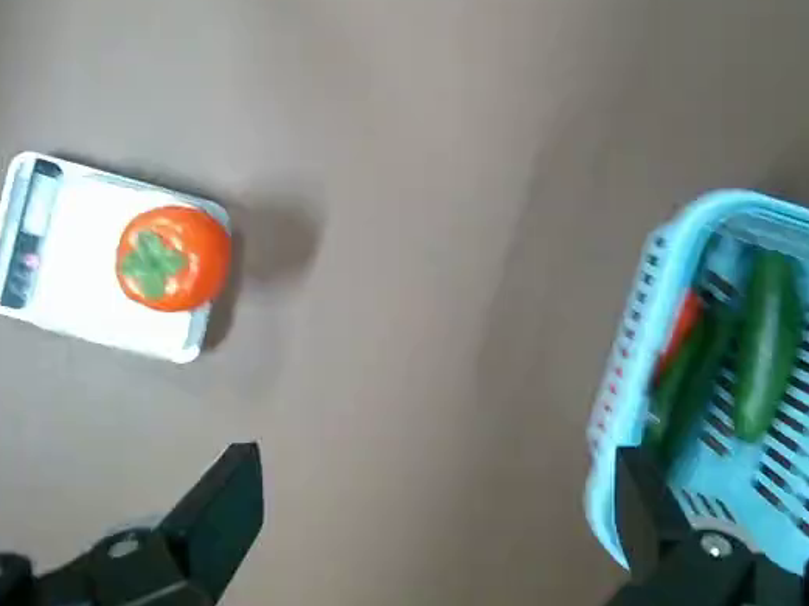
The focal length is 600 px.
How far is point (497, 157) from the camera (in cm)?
55.0
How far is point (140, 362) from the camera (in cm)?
55.9
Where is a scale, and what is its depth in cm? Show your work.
Location: (69, 272)
Edges: (82, 338), (126, 178)
Apparent size = sqrt((126 - 82)**2 + (338 - 178)**2) = 166 px
Actual size ~ 14.7 cm
Distance from the camera = focal length * actual size / apparent size = 600 * 14.7 / 166 = 53.1 cm
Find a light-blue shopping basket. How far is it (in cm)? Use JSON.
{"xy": [789, 215], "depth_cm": 40.4}
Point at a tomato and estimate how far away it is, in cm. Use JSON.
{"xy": [171, 260], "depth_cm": 45.3}
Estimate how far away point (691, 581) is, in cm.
8.8
